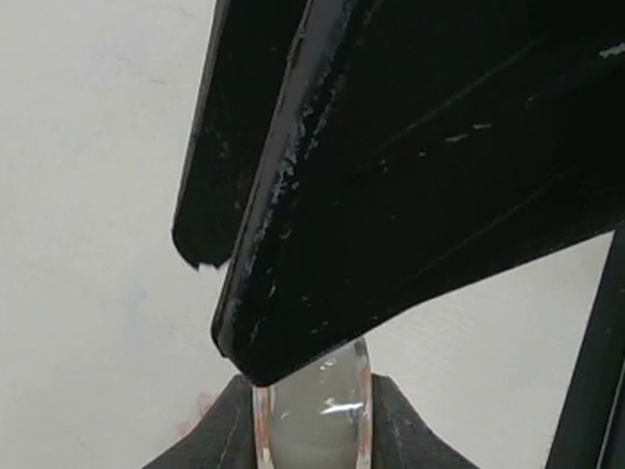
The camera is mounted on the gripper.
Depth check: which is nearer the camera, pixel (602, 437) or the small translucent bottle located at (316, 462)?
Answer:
the small translucent bottle located at (316, 462)
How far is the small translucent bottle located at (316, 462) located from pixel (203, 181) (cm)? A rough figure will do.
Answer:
6 cm
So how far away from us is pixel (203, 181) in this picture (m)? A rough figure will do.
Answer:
0.13 m
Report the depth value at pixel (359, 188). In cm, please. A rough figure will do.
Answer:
10 cm
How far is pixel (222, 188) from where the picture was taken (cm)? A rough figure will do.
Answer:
13 cm
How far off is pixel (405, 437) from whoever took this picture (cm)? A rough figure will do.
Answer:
11 cm
